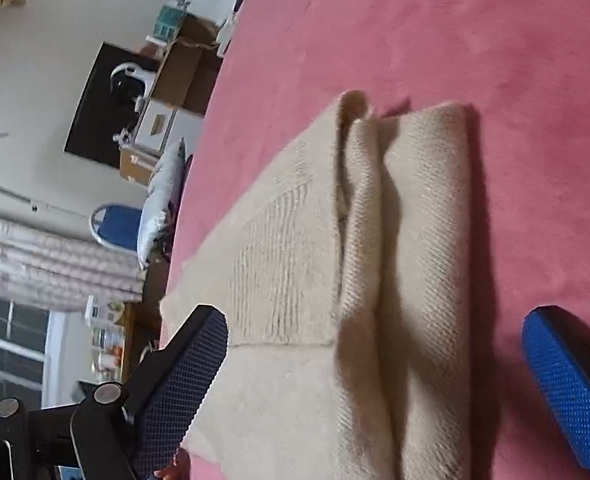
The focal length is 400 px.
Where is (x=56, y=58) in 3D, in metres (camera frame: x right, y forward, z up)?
(-1.621, 2.088, 1.083)

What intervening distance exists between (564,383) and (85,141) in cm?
258.6

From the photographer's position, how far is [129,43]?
7.388 ft

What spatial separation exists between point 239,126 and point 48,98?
89.44 inches

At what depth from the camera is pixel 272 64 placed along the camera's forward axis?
483mm

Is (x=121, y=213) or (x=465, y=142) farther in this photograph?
(x=121, y=213)

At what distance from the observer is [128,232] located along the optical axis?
5.706 feet

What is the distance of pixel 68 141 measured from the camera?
7.072 ft

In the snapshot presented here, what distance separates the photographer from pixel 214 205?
572mm

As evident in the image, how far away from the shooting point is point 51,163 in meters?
2.127

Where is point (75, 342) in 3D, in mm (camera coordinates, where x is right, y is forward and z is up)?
(-1283, 2021, -603)

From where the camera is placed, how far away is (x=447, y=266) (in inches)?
4.93

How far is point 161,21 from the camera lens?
2107 mm

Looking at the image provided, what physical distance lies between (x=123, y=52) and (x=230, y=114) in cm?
197.5

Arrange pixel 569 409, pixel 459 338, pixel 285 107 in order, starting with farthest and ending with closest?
pixel 285 107 → pixel 459 338 → pixel 569 409

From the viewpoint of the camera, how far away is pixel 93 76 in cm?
212.4

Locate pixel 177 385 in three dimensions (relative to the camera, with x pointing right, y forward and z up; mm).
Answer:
(-31, 97, -38)

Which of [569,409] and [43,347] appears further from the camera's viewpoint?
[43,347]

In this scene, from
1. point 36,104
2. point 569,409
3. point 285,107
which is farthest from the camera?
point 36,104

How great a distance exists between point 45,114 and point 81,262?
987 mm

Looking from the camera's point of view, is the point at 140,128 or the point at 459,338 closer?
the point at 459,338

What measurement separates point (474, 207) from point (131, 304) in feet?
6.142

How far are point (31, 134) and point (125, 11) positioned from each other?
972mm
